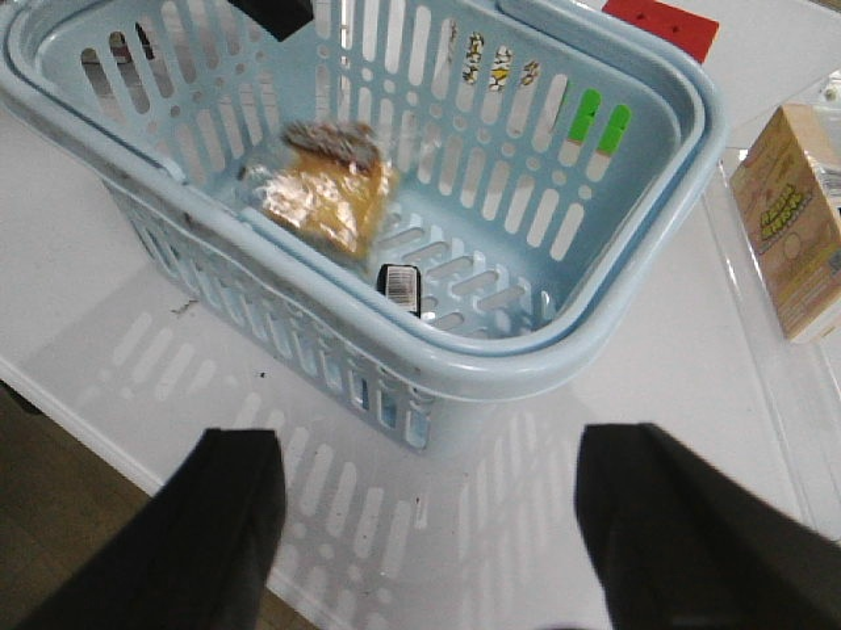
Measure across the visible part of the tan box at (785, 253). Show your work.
Real span ~ 16.6 cm
Edges: (785, 105), (785, 335)
Apparent span = 335 - 105 = 230 px
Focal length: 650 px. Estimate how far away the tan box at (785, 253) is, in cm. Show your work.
Depth = focal length * real span / apparent span = 650 * 16.6 / 230 = 46.9 cm
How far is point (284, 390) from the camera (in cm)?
41.4
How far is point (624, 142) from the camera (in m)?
0.360
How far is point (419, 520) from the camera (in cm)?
37.8
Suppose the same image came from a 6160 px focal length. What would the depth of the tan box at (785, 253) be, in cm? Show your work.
Depth = focal length * real span / apparent span = 6160 * 16.6 / 230 = 444.6 cm
